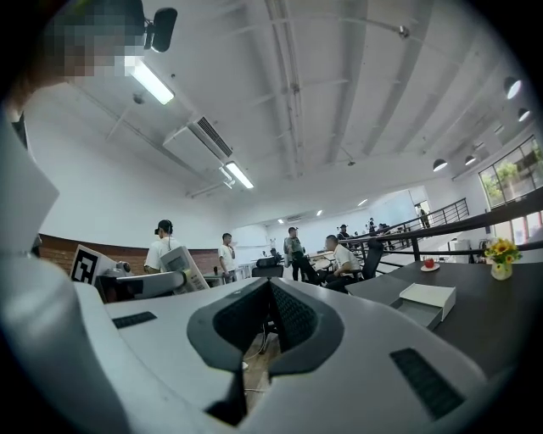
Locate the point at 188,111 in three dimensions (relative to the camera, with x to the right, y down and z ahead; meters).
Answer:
(-1.317, -1.693, 1.555)

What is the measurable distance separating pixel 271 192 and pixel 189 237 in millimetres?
3120

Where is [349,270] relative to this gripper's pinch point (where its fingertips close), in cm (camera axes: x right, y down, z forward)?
(112.7, 73.8, 143.6)

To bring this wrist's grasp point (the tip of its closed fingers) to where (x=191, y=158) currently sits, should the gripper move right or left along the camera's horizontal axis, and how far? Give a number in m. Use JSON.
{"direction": "left", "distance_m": 1.383}

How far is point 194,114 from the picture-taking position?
1639 millimetres

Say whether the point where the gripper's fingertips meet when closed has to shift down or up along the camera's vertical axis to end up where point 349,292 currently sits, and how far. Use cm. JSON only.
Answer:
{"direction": "down", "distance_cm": 58.3}

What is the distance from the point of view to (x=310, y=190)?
14.711ft

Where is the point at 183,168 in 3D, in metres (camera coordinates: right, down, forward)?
(-2.028, -1.099, 2.622)

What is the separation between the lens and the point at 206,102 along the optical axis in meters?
1.608

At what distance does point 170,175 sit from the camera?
2.616 m

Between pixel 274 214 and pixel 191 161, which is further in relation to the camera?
pixel 274 214

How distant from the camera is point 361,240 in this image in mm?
2222

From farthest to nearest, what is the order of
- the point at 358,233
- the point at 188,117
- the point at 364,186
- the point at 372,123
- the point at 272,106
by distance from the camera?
the point at 358,233 → the point at 364,186 → the point at 372,123 → the point at 272,106 → the point at 188,117

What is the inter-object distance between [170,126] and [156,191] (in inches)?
53.60

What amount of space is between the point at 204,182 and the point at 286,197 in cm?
280.1

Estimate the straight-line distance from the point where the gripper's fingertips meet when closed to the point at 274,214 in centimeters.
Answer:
454.0

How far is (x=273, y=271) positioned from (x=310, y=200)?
3.182m

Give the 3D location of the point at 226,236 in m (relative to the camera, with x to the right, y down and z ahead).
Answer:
(-1.101, 0.565, 3.229)

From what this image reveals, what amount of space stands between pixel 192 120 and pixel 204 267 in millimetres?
3416

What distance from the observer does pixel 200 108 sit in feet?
5.464

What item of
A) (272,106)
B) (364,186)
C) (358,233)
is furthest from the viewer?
(358,233)

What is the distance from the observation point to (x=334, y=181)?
4333 mm

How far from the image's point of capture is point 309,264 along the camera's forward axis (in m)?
2.414

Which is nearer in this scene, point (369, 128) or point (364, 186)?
point (369, 128)

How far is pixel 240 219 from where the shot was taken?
490.6 centimetres

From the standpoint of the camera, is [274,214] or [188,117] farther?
[274,214]

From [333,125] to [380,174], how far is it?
299.1 centimetres
